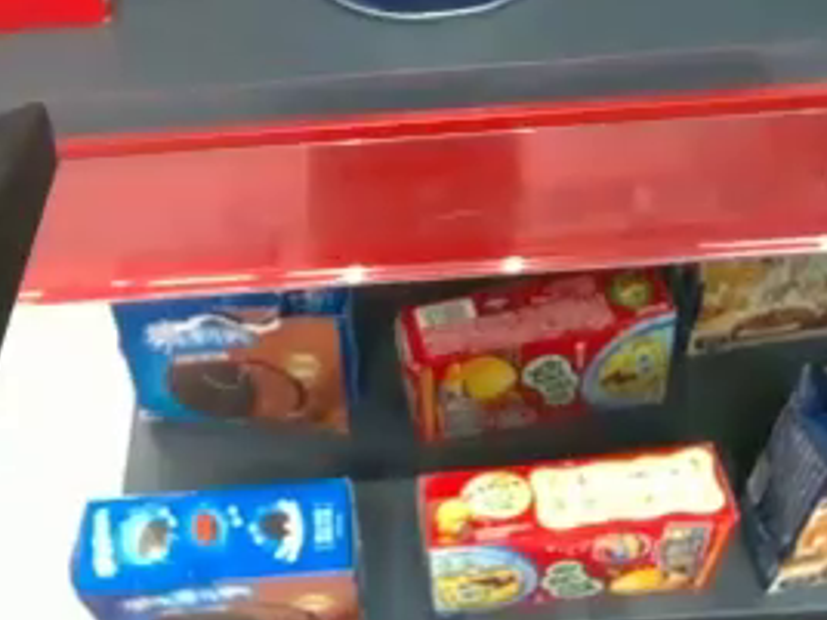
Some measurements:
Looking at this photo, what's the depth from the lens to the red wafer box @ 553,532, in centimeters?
46.8
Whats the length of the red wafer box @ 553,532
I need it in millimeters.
144
